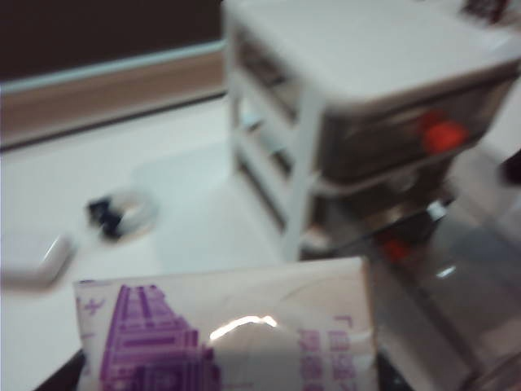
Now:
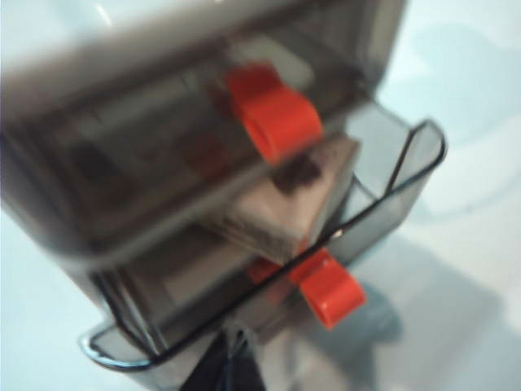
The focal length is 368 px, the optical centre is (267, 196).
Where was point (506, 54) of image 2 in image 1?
out of view
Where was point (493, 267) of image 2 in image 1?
out of view
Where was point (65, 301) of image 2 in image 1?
[248, 238]
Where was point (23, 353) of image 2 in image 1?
[224, 261]
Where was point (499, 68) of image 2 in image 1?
out of view
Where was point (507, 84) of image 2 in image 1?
out of view
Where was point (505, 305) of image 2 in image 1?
out of view
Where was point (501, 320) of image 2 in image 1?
out of view
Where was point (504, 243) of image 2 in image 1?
out of view
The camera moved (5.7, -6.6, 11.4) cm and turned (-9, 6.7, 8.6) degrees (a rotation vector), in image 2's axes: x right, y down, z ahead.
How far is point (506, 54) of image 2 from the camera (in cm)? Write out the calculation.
In image 1: out of view, so can't triangulate
Depth by eye ≈ 34.5 cm
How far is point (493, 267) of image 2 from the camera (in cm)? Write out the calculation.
In image 1: out of view, so can't triangulate
Depth by eye ≈ 21.2 cm
